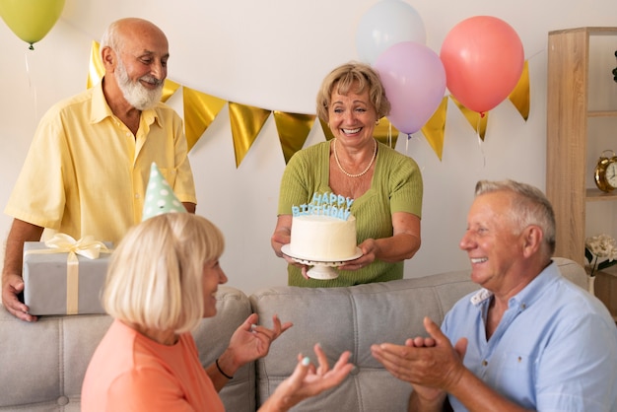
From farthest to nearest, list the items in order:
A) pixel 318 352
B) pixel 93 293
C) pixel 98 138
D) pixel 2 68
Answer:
pixel 2 68 → pixel 98 138 → pixel 93 293 → pixel 318 352

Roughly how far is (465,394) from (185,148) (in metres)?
1.37

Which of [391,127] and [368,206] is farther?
[391,127]

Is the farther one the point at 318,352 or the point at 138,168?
the point at 138,168

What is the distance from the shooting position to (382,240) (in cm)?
246

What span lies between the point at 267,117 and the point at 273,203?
14.7 inches

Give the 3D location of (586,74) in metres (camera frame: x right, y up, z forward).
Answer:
(1.25, 0.59, 3.49)

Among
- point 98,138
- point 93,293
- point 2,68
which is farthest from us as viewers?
point 2,68

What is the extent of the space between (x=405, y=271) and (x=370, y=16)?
1245mm

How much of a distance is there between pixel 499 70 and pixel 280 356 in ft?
4.92

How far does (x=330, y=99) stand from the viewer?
8.50ft

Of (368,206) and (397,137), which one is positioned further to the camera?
(397,137)

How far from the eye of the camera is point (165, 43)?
2465mm

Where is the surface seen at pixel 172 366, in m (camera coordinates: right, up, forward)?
(-0.27, -0.31, 1.52)

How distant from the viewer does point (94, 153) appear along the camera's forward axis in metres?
2.44

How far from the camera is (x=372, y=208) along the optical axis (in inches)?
101

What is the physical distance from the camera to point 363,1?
11.1ft

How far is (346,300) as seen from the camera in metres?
2.35

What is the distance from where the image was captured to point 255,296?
7.66 feet

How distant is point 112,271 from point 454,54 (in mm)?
2003

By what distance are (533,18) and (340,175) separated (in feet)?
5.51

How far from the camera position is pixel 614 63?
3.90 meters

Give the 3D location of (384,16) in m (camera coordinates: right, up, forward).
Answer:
(0.30, 0.76, 3.09)
